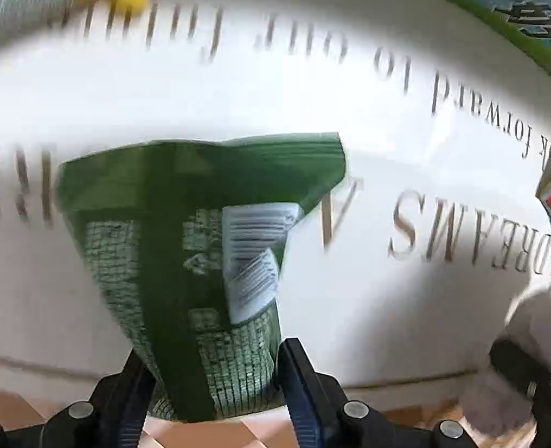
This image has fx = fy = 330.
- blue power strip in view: NO
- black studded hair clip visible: NO
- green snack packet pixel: (197, 265)
